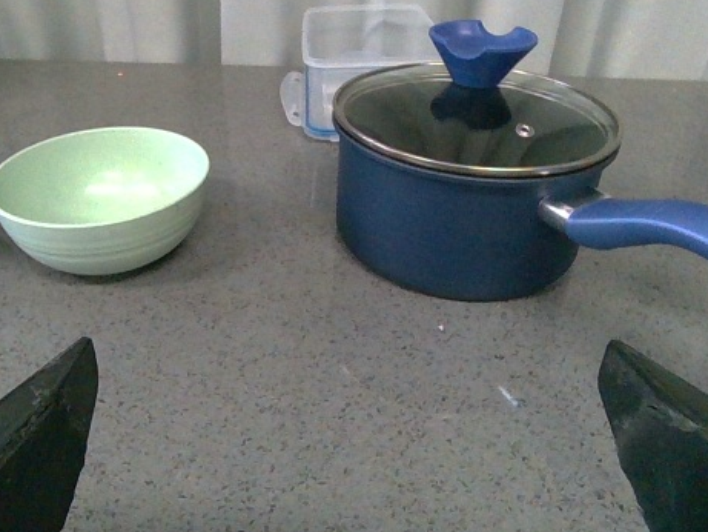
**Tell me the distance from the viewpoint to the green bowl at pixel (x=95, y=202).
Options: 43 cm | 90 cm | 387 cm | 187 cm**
43 cm

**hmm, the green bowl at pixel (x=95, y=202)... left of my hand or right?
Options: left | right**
left

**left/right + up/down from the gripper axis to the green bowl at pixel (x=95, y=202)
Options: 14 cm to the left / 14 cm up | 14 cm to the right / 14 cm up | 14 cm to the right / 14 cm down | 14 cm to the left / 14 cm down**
14 cm to the left / 14 cm down

